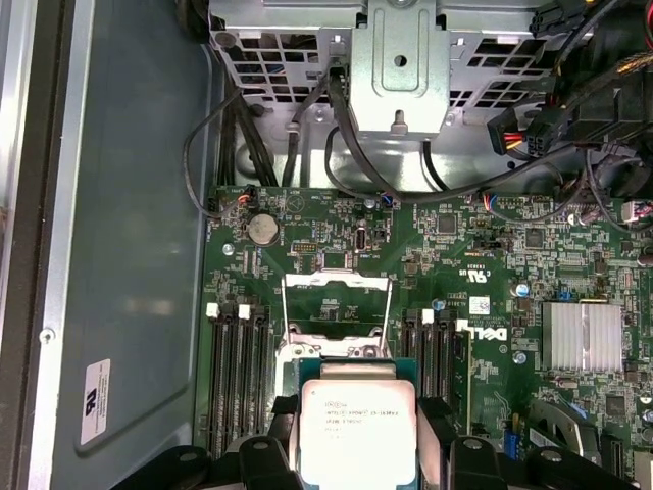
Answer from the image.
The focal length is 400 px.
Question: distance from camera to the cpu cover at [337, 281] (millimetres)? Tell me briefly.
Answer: 270 millimetres, roughly.

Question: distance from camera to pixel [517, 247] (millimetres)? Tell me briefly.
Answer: 267 millimetres, roughly.

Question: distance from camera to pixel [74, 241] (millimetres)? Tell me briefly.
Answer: 128 millimetres, roughly.

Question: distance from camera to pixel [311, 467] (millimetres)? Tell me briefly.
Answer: 143 millimetres, roughly.

